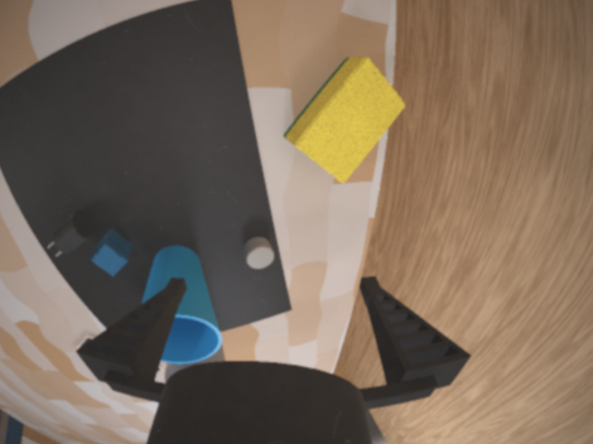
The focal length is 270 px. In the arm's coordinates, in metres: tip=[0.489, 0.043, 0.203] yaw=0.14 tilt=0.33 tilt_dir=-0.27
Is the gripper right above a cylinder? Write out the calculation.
Cylinder: pixel (258, 252)
Where the gripper would land: (234, 186)
Gap right in the picture ≈ 0.013 m
Gap up in the picture ≈ -0.072 m
Picture right, in the arm's axes = (cos(yaw), sin(yaw)) = (cos(0.14), sin(0.14)) = (0.990, 0.140)
Picture up, in the arm's axes = (-sin(yaw), cos(yaw)) = (-0.140, 0.990)
Move = gap right × picture right + gap up × picture up = 0.013 × (0.990, 0.140) + (-0.072) × (-0.140, 0.990) = (0.023, -0.069) m
Target = tip + move = (0.489, 0.043) + (0.023, -0.069) = (0.512, -0.026) m
Distance to move = √(0.023² + (-0.069)²) = 0.073 m
Lined up (within 0.02 m)? 0.073 ≥ 0.02, so no
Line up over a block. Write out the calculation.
Block: pixel (111, 252)
Where the gripper would land: (234, 186)
Gap right in the picture ≈ -0.132 m
Gap up in the picture ≈ -0.032 m
Picture right, in the arm's axes = (cos(yaw), sin(yaw)) = (cos(0.14), sin(0.14)) = (0.990, 0.140)
Picture up, in the arm's axes = (-sin(yaw), cos(yaw)) = (-0.140, 0.990)
Move = gap right × picture right + gap up × picture up = -0.132 × (0.990, 0.140) + (-0.032) × (-0.140, 0.990) = (-0.126, -0.050) m
Target = tip + move = (0.489, 0.043) + (-0.126, -0.050) = (0.363, -0.007) m
Distance to move = √((-0.126)² + (-0.050)²) = 0.136 m
Already lined up (within 0.02 m)? 0.136 ≥ 0.02, so no
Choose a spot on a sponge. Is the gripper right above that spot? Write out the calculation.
Sponge: pixel (346, 117)
Where the gripper would land: (234, 186)
Gap right in the picture ≈ 0.097 m
Gap up in the picture ≈ 0.066 m
Picture right, in the arm's axes = (cos(yaw), sin(yaw)) = (cos(0.14), sin(0.14)) = (0.990, 0.140)
Picture up, in the arm's axes = (-sin(yaw), cos(yaw)) = (-0.140, 0.990)
Move = gap right × picture right + gap up × picture up = 0.097 × (0.990, 0.140) + 0.066 × (-0.140, 0.990) = (0.087, 0.079) m
Target = tip + move = (0.489, 0.043) + (0.087, 0.079) = (0.576, 0.122) m
Distance to move = √(0.087² + 0.079²) = 0.118 m
Lined up (within 0.02 m)? 0.118 ≥ 0.02, so no
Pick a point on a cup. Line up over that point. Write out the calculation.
Cup: pixel (193, 305)
Where the gripper would land: (234, 186)
Gap right in the picture ≈ -0.055 m
Gap up in the picture ≈ -0.054 m
Picture right, in the arm's axes = (cos(yaw), sin(yaw)) = (cos(0.14), sin(0.14)) = (0.990, 0.140)
Picture up, in the arm's axes = (-sin(yaw), cos(yaw)) = (-0.140, 0.990)
Move = gap right × picture right + gap up × picture up = -0.055 × (0.990, 0.140) + (-0.054) × (-0.140, 0.990) = (-0.047, -0.061) m
Target = tip + move = (0.489, 0.043) + (-0.047, -0.061) = (0.442, -0.018) m
Distance to move = √((-0.047)² + (-0.061)²) = 0.077 m
Already lined up (within 0.02 m)? 0.077 ≥ 0.02, so no
